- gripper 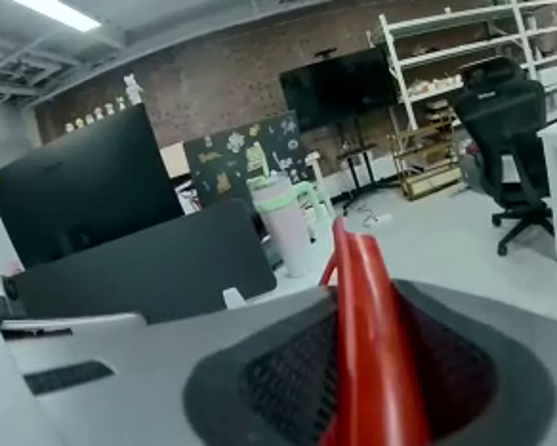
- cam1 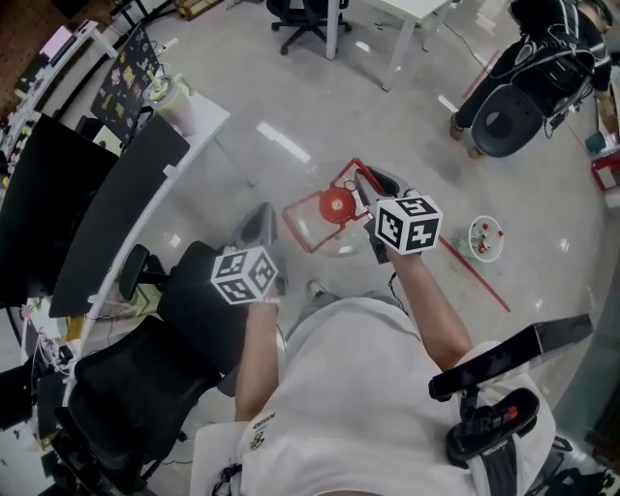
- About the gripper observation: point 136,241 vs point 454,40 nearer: point 136,241
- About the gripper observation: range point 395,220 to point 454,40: 2.73 meters
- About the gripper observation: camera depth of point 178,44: 3.20 meters
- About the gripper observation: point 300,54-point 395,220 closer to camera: point 395,220
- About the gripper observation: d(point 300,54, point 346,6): 0.89 meters
